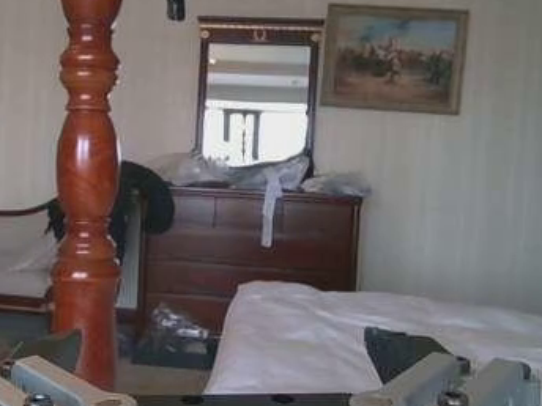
Checking: how far is the spot at pixel (x=400, y=200) from my camera right now? Tell me briefly.
That's 3.85 m.
What's the camera depth reading for the spot at pixel (x=167, y=339)? Tell me briefly.
Depth: 3.22 m.
nearer the camera? the spot at pixel (x=245, y=189) or the spot at pixel (x=493, y=159)
Tell me briefly.
I'd say the spot at pixel (x=245, y=189).
